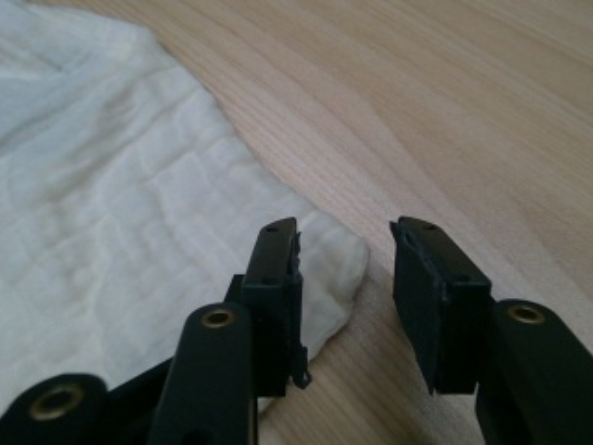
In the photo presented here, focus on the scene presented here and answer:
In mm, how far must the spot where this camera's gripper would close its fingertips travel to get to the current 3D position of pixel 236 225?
38

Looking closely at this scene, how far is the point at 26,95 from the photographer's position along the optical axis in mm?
167

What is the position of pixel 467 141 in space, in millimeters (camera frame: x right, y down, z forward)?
(59, -28, 135)

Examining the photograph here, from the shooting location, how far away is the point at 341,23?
0.545 feet

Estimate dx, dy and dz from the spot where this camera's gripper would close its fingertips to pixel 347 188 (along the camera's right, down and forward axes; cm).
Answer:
(0.3, -1.8, 2.0)

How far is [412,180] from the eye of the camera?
13.1 cm

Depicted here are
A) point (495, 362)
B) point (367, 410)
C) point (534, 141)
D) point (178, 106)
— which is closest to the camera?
point (495, 362)

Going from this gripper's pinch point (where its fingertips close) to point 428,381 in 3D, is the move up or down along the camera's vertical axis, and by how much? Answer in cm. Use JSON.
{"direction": "down", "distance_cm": 2.4}

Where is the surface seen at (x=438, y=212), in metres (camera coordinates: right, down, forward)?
(0.045, -0.003, 0.125)

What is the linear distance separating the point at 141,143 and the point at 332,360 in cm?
10.2

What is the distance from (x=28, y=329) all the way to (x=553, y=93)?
7.46 inches

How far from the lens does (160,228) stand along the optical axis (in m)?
0.133

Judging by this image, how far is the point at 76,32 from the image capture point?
181 mm

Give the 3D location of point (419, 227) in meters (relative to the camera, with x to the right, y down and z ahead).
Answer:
(0.028, 0.001, 0.090)

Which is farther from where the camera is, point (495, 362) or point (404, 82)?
point (404, 82)

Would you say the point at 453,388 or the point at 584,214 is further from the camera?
the point at 584,214

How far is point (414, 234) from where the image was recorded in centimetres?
8.6

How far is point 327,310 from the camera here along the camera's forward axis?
11.4 cm

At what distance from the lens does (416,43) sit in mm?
157

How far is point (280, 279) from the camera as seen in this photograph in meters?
0.072

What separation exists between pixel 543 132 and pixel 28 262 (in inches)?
6.93

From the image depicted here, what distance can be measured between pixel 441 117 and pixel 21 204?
0.150 m

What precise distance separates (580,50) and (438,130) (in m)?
0.068

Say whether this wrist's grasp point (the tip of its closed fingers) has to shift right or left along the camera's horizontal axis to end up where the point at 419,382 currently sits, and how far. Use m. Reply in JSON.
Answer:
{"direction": "right", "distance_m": 0.019}

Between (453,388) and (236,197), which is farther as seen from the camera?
(236,197)

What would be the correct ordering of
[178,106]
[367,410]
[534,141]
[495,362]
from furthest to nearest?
[178,106] → [534,141] → [367,410] → [495,362]

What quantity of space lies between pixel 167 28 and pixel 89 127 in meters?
0.057
